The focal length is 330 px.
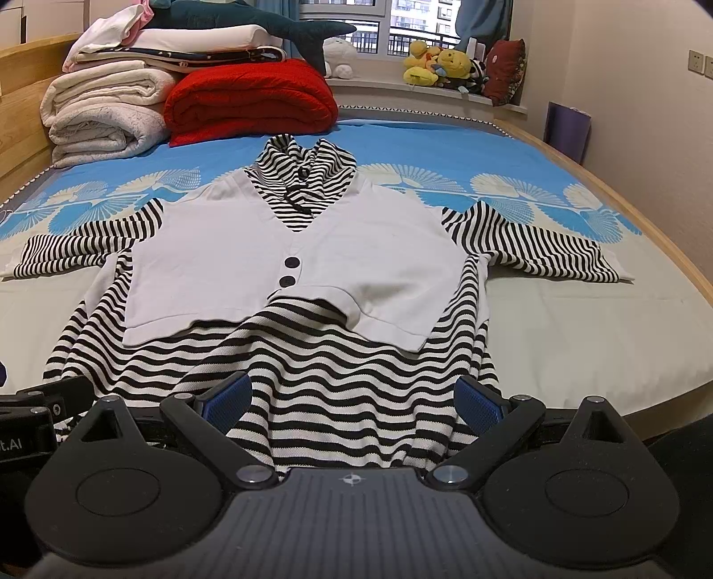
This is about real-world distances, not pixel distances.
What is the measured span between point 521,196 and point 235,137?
879 millimetres

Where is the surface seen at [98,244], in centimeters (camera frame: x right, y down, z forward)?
(-41.8, -9.0, 42.3)

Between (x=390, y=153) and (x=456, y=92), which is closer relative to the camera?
(x=390, y=153)

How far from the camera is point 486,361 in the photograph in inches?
12.58

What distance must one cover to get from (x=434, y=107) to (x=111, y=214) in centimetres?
141.0

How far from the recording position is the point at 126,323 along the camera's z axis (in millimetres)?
332

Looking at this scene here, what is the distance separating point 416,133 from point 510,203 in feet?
1.78

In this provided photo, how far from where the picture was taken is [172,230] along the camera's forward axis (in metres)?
0.49

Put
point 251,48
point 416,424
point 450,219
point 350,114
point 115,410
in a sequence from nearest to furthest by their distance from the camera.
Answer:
point 115,410
point 416,424
point 450,219
point 251,48
point 350,114

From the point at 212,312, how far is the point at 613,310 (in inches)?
22.39

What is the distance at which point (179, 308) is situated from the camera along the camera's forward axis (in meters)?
0.35

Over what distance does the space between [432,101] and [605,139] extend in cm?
83.4

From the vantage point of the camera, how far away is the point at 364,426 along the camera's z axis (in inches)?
10.36

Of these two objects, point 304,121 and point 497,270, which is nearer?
point 497,270

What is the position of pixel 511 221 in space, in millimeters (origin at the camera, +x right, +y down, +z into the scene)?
(311, -155, 598)

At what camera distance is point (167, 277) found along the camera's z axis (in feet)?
1.32

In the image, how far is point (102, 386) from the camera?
25.5 cm

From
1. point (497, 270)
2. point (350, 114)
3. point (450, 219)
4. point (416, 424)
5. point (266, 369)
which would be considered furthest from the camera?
point (350, 114)

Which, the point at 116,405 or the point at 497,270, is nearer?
the point at 116,405

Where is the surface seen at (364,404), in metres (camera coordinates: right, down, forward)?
(0.009, 0.091, 0.280)

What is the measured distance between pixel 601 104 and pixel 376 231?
140.4cm

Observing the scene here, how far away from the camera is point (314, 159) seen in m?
0.69

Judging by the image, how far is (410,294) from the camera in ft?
1.31
